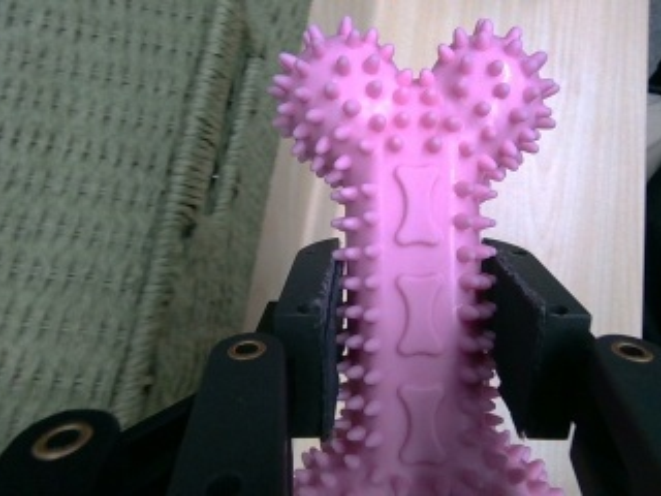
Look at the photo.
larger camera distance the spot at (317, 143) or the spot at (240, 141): spot at (240, 141)
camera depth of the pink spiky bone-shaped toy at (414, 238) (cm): 7.2
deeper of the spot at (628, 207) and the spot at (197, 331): spot at (628, 207)
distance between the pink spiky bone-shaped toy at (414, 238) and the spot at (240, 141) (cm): 15.3
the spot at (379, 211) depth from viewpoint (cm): 7.3
